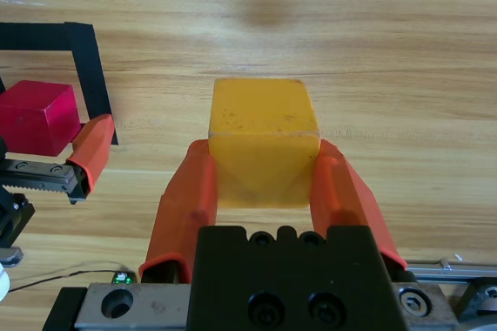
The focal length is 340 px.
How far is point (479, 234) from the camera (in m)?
0.339
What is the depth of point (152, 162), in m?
0.301
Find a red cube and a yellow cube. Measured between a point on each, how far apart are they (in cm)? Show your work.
Red cube: at (34, 116), depth ≈ 22.9 cm
Yellow cube: at (264, 133), depth ≈ 12.5 cm
Difference across the image ≈ 15.1 cm
Depth difference = 22.9 - 12.5 = 10.4 cm
Total distance = sqrt(difference across the image^2 + depth difference^2) = sqrt(15.1^2 + 10.4^2) = 18.3 cm
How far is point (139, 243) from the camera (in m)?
0.361
